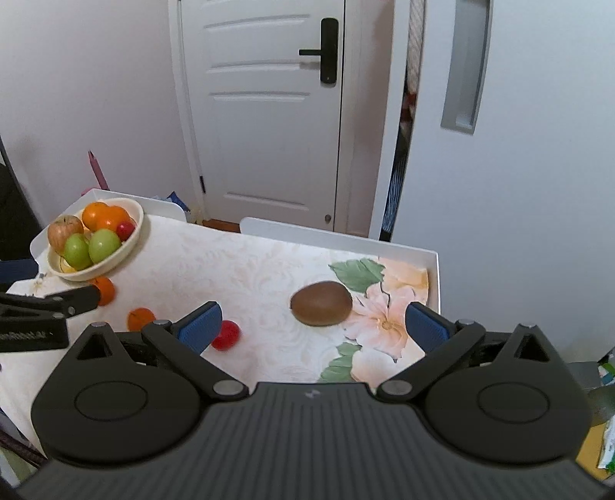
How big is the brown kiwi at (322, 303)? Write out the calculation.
Physical size ≈ 6.7 cm
Edges: (289, 307), (352, 301)
Apparent size = √((352 − 289)² + (307 − 301)²) = 63 px
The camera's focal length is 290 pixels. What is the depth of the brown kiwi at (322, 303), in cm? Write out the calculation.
Depth = focal length × physical size ÷ apparent size = 290 × 6.7 ÷ 63 = 30.8 cm
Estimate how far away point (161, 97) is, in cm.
110.2
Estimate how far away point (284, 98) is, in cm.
111.2
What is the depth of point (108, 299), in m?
0.302
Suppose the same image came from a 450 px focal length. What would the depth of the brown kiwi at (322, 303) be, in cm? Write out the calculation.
Depth = focal length × physical size ÷ apparent size = 450 × 6.7 ÷ 63 = 47.9 cm
